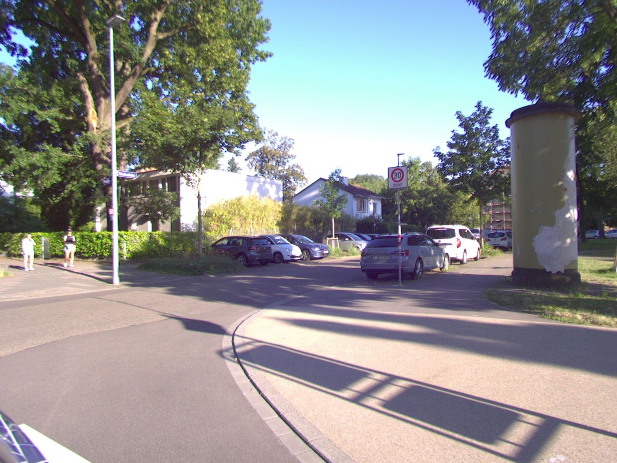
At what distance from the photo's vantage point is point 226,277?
53.0ft

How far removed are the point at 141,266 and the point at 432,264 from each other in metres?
14.0

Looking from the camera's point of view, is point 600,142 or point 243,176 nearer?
point 600,142

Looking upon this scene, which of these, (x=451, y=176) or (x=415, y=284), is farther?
(x=451, y=176)

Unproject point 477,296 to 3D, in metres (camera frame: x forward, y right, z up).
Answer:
(8.22, 3.48, -1.30)

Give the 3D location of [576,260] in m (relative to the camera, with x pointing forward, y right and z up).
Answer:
(8.96, 6.10, -0.63)

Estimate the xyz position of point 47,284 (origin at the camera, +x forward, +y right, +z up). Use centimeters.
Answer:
(1457, -900, -176)

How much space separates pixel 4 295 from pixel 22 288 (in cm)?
177

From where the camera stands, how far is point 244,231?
2758 cm

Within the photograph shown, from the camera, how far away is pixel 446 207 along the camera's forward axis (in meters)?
61.8

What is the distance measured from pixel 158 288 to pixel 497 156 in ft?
61.5

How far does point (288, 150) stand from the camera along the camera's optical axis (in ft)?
210

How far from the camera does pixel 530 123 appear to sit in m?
9.23

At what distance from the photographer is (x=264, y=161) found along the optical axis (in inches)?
2463

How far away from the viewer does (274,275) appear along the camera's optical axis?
15.9 meters

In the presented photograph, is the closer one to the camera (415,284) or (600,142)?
(415,284)

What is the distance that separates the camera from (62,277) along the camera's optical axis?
16374mm

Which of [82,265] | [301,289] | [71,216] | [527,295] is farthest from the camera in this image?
[71,216]

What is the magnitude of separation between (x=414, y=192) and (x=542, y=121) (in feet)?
171

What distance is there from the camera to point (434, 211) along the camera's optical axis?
190 ft

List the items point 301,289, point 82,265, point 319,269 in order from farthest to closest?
point 82,265, point 319,269, point 301,289

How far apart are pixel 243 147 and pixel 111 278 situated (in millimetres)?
7581

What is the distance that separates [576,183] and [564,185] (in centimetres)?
37
